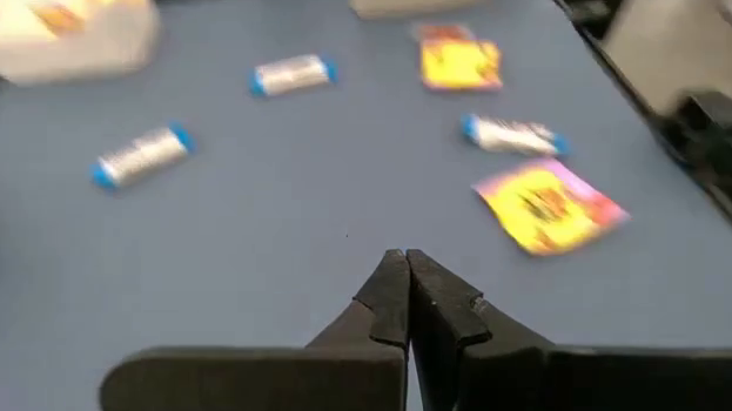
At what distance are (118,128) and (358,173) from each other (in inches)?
10.72

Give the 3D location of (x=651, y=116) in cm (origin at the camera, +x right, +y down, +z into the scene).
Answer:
(26.9, -8.4, 35.3)

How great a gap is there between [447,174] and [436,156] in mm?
23

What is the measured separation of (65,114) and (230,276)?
31.2cm

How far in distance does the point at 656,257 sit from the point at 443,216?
0.158m

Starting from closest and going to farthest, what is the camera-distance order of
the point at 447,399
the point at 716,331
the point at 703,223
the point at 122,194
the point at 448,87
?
the point at 447,399 → the point at 716,331 → the point at 703,223 → the point at 122,194 → the point at 448,87

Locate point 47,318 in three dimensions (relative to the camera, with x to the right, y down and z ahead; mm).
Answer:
(-242, 86, 289)

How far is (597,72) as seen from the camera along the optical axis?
1.304 feet

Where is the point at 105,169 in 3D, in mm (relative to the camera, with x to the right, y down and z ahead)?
(-245, -34, 358)

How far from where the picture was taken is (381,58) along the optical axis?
17.43 inches

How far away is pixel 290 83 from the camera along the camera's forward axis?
0.420m

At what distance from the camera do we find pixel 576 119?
362 mm

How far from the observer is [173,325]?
277mm

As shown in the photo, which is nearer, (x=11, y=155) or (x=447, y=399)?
(x=447, y=399)

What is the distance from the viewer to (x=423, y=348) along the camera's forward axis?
82mm

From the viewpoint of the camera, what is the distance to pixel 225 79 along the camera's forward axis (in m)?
0.443

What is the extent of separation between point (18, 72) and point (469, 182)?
546 mm

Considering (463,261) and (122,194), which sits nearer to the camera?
(463,261)

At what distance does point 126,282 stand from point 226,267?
8.1cm

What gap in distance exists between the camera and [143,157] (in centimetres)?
36.4

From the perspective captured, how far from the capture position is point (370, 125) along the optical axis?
0.380m

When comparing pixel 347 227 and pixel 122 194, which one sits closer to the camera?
pixel 347 227

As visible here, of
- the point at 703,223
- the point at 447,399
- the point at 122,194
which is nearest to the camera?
the point at 447,399
